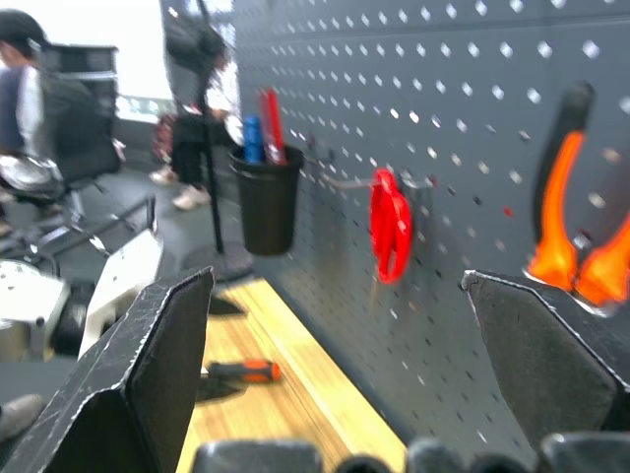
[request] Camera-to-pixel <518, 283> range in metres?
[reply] 0.086 meters, roughly.
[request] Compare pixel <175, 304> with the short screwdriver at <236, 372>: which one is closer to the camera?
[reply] That's pixel <175, 304>.
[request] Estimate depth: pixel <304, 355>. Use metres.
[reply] Estimated at 0.527 meters.
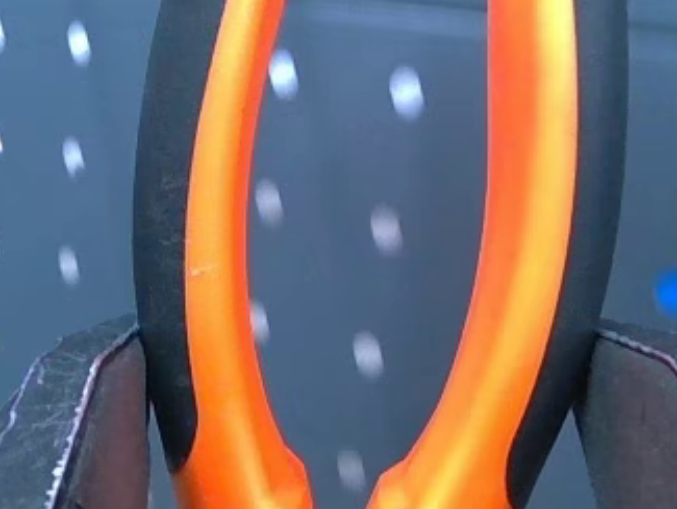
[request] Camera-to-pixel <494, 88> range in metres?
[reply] 0.090 meters, roughly.
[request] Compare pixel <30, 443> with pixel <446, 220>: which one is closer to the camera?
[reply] That's pixel <30, 443>.
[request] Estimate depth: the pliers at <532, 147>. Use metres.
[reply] Estimated at 0.086 meters.
